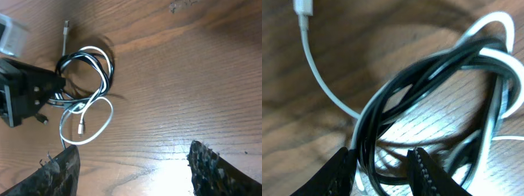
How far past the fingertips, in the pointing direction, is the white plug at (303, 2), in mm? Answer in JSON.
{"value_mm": 50}
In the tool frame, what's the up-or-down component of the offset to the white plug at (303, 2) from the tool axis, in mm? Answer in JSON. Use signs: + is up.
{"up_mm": 71}
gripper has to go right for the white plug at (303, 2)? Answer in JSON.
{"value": false}
